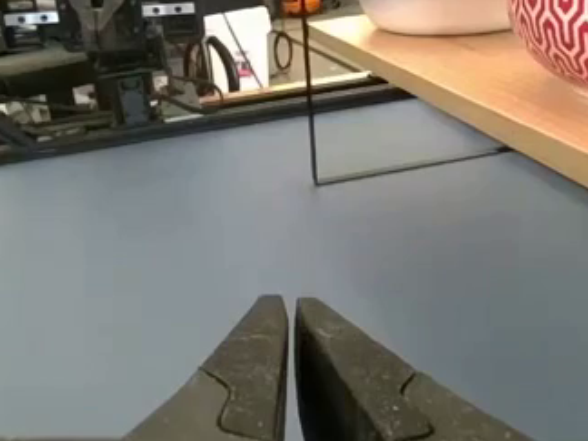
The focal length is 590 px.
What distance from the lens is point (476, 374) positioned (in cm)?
32.3

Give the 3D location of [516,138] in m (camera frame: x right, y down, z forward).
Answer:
(0.085, -0.032, 0.237)

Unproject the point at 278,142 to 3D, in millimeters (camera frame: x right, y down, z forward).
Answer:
(-20, -93, 700)

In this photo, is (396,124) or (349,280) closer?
(349,280)

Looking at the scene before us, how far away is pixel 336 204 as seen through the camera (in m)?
0.527

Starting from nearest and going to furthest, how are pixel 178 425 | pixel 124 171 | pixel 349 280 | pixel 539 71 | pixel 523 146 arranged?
pixel 178 425, pixel 523 146, pixel 539 71, pixel 349 280, pixel 124 171

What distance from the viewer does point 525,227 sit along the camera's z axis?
0.467 meters

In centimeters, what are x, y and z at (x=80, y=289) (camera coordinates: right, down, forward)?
(-15.9, 5.1, 42.3)

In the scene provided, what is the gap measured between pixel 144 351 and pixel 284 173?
294 mm

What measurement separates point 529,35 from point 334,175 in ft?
1.130

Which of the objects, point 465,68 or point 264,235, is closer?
point 465,68

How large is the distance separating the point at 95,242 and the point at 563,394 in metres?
0.364

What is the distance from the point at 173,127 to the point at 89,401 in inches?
19.46

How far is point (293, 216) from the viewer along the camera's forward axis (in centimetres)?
51.0

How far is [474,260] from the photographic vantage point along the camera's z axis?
42.7cm

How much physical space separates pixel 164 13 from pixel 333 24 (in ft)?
0.546

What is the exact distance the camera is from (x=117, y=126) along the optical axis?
74.7 cm

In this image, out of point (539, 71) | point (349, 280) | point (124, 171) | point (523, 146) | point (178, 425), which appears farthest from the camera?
point (124, 171)

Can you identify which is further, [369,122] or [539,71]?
[369,122]

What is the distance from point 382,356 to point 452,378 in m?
0.260

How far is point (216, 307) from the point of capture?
1.290 feet

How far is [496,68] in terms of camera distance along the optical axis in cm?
31.0

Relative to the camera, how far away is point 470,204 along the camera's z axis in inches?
20.05
